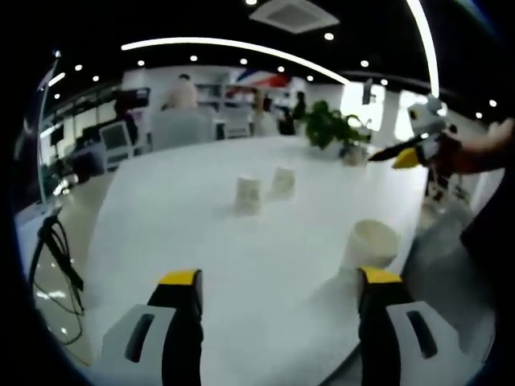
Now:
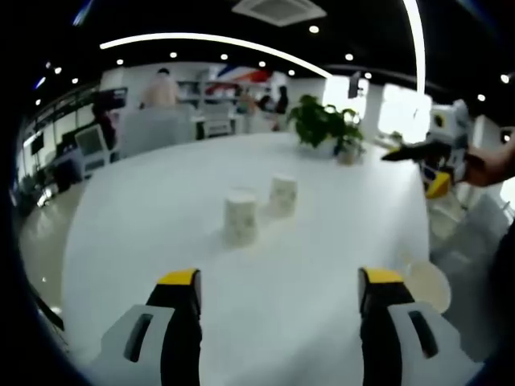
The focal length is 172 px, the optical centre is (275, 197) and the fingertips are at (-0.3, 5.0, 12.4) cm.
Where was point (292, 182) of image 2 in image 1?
[291, 171]
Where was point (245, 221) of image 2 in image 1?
[251, 195]
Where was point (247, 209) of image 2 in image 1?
[253, 185]
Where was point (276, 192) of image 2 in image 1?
[277, 179]
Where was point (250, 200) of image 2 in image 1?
[256, 178]
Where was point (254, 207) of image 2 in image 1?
[259, 185]
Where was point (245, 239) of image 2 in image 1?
[250, 210]
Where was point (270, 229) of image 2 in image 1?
[271, 206]
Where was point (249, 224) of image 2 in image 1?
[254, 198]
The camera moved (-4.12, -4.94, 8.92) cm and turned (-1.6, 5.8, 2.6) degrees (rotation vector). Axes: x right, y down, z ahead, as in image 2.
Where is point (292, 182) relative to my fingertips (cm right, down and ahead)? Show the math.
In image 1: (291, 171)
Lens distortion: small
With the camera's turn undone = (291, 171) rotated by (1.6, -5.8, -2.6) degrees = (272, 166)
Parallax in x = 272 - 292 = -20 px
Pixels from centre = 272 - 275 = -3 px
Depth = (focal length · move right - pixels from centre · move ahead) / parallax = (172 · (-4.12) - (-3) · 8.92) / (-20) = (-708.64 - (-26.76)) / (-20) = -681.88 / (-20) = 34.1 cm
Right of the camera = (x - centre x) · depth / focal length = (292 - 275) · 34.1 / 172 = 3.4 cm
Down from the camera = (y - centre y) · depth / focal length = (182 - 197) · 34.1 / 172 = -3.0 cm
Offset = (right, down, depth) - fingertips = (3.4, -3.0, 34.1) - (-0.3, 5.0, 12.4) = (3.7, -8.0, 21.7) cm
Would the fingertips close on that exact spot? no
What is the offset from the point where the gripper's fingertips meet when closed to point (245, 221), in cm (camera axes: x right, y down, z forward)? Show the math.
In image 1: (251, 195)
Lens distortion: small
With the camera's turn undone = (251, 195) rotated by (1.6, -5.8, -2.6) degrees = (233, 192)
Parallax in y = 192 - 221 = -29 px
Pixels from centre = 192 - 197 = -5 px
Depth = (focal length · move down - pixels from centre · move ahead) / parallax = (172 · (-4.94) - (-5) · 8.92) / (-29) = (-849.68 - (-44.6)) / (-29) = -805.08 / (-29) = 27.8 cm
Right of the camera ≈ -5.0 cm
Down from the camera ≈ 3.9 cm
Offset = (right, down, depth) - fingertips = (-5.0, 3.9, 27.8) - (-0.3, 5.0, 12.4) = (-4.7, -1.1, 15.4) cm
Would the fingertips close on that exact spot? no
